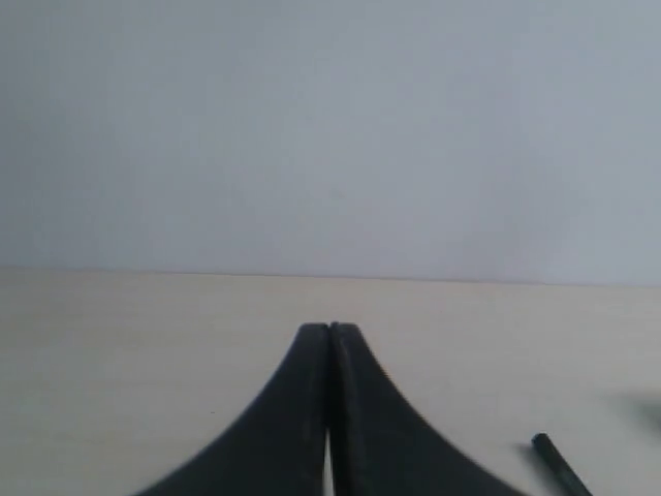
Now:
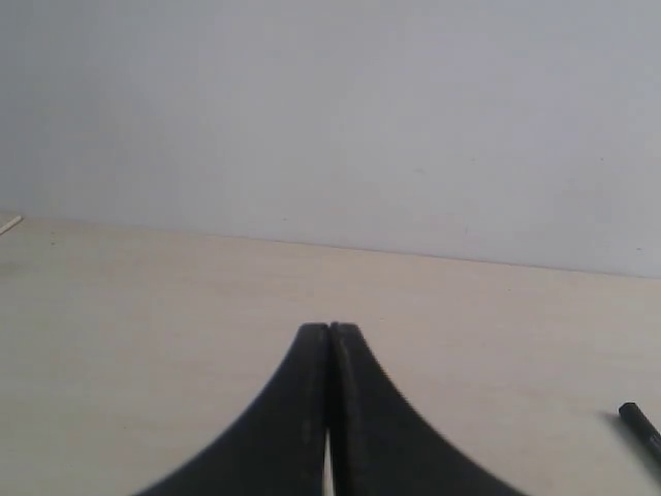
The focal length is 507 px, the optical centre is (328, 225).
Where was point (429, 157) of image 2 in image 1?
[346, 184]
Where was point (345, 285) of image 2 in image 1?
[267, 322]
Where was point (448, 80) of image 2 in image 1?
[361, 108]
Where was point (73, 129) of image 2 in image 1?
out of view
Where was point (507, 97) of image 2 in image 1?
[419, 123]
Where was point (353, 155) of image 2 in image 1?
[269, 185]
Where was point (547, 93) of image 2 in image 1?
[457, 119]
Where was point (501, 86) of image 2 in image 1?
[412, 113]
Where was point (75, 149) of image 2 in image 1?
out of view
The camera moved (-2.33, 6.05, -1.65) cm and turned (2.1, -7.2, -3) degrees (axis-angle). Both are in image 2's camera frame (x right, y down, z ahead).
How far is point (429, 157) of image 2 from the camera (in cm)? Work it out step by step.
In image 1: (346, 184)
Lens distortion: small
Without the rotation = (346, 184) rotated by (-2.1, 7.2, 3) degrees = (412, 205)
Parallax in y = 205 - 157 = 48 px
Pixels from centre = 205 - 225 = -20 px
Depth = (focal length * move down - pixels from centre * move ahead) / parallax = (507 * 6.05 - (-20) * (-1.65)) / 48 = (3067.35 - 33) / 48 = 3034.35 / 48 = 63.2 cm
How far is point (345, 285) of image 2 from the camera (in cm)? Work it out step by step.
In image 1: (267, 322)
Lens distortion: small
Without the rotation = (267, 322) rotated by (-2.1, 7.2, 3) degrees = (325, 339)
Parallax in y = 339 - 285 = 54 px
Pixels from centre = 339 - 225 = 114 px
Depth = (focal length * move down - pixels from centre * move ahead) / parallax = (507 * 6.05 - 114 * (-1.65)) / 54 = (3067.35 - (-188.1)) / 54 = 3255.45 / 54 = 60.3 cm
